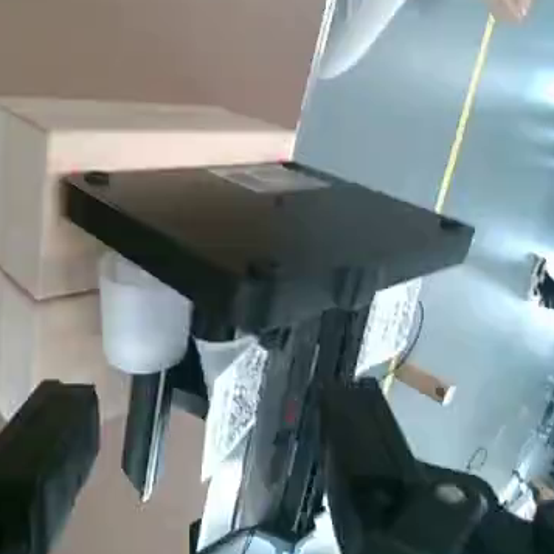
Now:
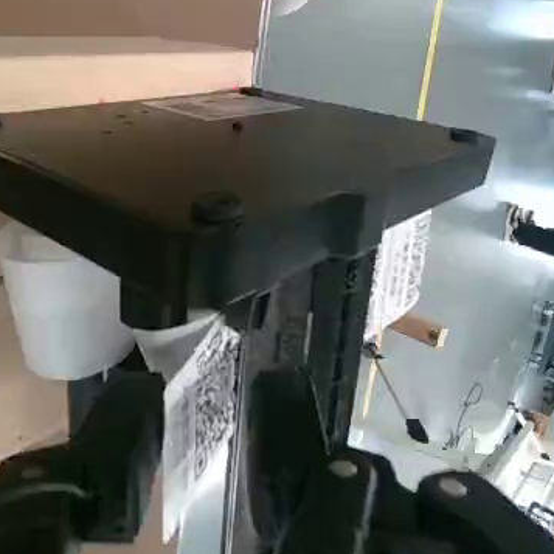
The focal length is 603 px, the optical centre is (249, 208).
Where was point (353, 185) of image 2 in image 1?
[359, 258]
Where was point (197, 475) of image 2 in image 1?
[227, 447]
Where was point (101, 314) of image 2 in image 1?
[169, 327]
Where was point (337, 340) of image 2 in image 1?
[334, 368]
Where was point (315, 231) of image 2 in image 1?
[327, 289]
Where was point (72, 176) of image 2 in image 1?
[168, 232]
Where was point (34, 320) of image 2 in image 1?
[119, 326]
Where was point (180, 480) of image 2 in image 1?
[215, 447]
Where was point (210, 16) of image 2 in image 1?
[263, 92]
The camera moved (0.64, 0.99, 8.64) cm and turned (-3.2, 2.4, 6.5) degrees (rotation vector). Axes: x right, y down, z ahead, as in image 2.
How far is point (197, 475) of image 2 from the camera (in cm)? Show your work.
Same point in image 1: (227, 447)
Lens distortion: small
With the camera's turn undone = (227, 447) rotated by (3.2, -2.4, -6.5) degrees = (227, 412)
Shift in y = 412 − 475 = -63 px
Pixels from centre = 412 − 208 = 204 px
Depth = (focal length × move down − pixels from centre × move ahead) / shift = (603 × 0.99 − 204 × 8.64) / (-63) = (596.97 − 1762.56) / (-63) = -1165.59 / (-63) = 18.5 cm
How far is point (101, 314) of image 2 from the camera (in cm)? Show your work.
Same point in image 1: (169, 327)
Lens distortion: small
With the camera's turn undone = (169, 327) rotated by (3.2, -2.4, -6.5) degrees = (156, 303)
Shift in x = 156 − 101 = 55 px
Pixels from centre = 156 − 249 = -93 px
Depth = (focal length × move right − pixels from centre × move ahead) / shift = (603 × 0.64 − (-93) × 8.64) / 55 = (385.92 − (-803.52)) / 55 = 1189.44 / 55 = 21.6 cm
